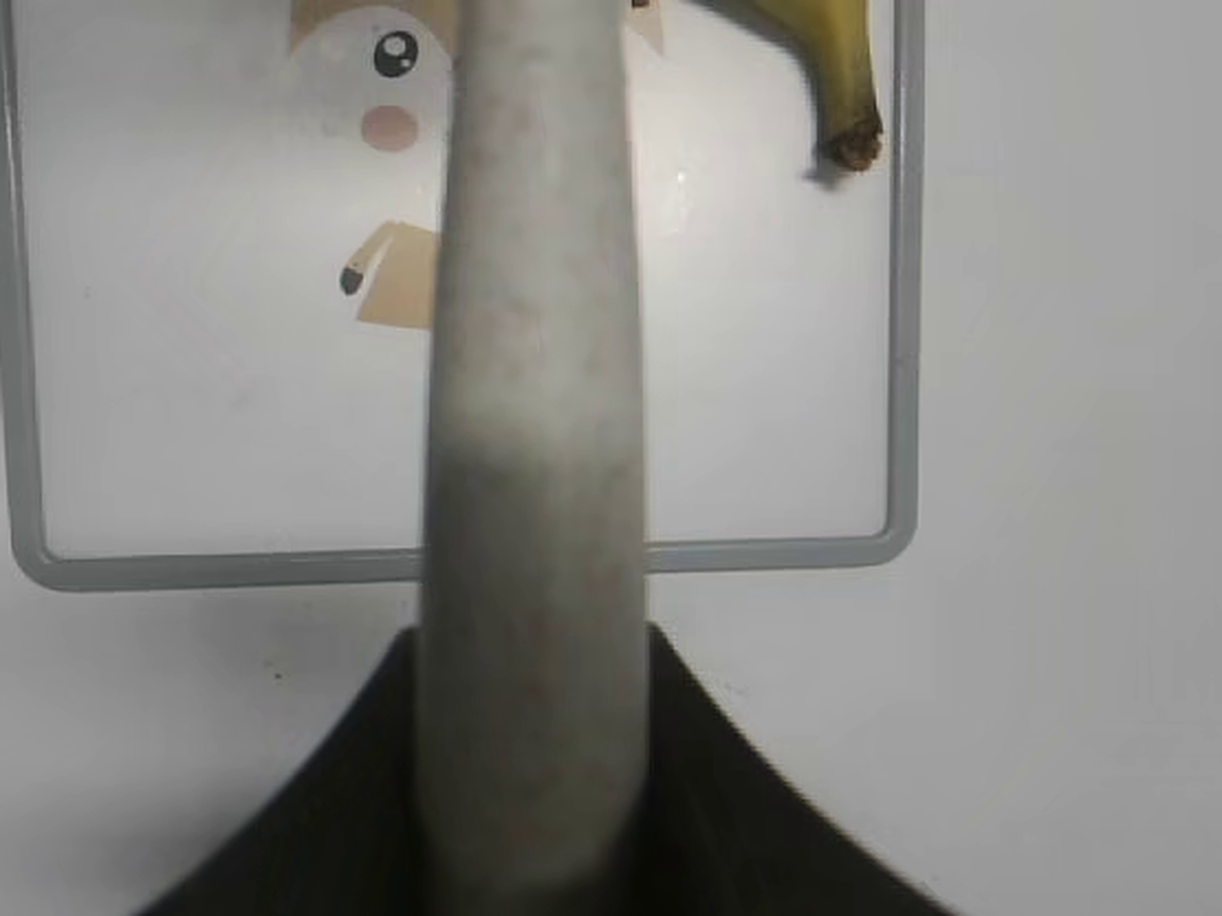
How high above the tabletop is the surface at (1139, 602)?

0.0cm

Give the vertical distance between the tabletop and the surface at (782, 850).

20.3cm

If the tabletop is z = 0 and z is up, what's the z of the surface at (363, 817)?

19.3cm

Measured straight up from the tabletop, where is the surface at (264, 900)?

20.5cm

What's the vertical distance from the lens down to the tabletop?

27.4cm

